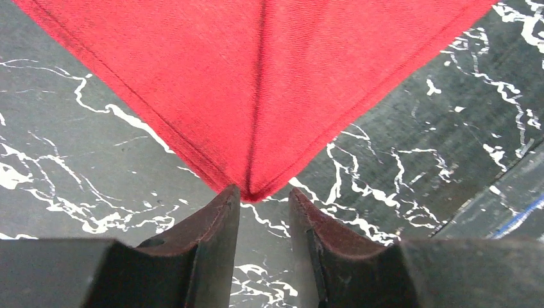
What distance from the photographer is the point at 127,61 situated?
0.17m

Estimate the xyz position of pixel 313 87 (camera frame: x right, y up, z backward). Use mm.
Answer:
(32, 48, -193)

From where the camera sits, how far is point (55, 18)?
0.510 feet

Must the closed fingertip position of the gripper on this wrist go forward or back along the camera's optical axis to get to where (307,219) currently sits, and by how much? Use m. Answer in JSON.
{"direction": "back", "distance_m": 0.055}

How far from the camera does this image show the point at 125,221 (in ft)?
0.74

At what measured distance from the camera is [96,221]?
221 mm

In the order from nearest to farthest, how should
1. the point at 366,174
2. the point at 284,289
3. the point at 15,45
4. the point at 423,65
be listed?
the point at 15,45, the point at 423,65, the point at 366,174, the point at 284,289

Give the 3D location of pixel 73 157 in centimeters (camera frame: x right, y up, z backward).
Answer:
(-13.8, -0.1, -19.6)

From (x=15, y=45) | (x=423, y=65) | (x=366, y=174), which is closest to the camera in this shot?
(x=15, y=45)

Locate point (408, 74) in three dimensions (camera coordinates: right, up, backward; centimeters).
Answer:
(9.9, 5.7, -19.3)

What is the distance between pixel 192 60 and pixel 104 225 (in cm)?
15.2

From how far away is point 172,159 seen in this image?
209mm

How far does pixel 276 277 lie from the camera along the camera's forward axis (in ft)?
0.92

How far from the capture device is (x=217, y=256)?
0.299ft

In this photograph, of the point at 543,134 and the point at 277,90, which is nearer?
the point at 277,90

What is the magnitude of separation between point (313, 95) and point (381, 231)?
164 millimetres

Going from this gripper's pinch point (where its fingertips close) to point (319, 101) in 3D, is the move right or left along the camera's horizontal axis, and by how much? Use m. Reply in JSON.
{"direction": "right", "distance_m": 0.040}

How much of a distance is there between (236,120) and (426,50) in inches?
5.48

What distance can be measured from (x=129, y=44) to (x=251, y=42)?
0.245 ft

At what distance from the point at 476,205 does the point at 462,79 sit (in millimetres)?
141

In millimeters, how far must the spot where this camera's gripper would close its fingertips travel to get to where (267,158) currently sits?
62

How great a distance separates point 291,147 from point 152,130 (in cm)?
10.1

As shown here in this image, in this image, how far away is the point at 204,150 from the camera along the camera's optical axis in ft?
0.67

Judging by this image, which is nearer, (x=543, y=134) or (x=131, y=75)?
(x=131, y=75)

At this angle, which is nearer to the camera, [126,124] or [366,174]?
[126,124]

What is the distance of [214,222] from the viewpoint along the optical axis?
92 millimetres

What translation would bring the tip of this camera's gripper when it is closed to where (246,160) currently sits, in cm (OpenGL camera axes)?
(-1.3, 1.5, -6.2)
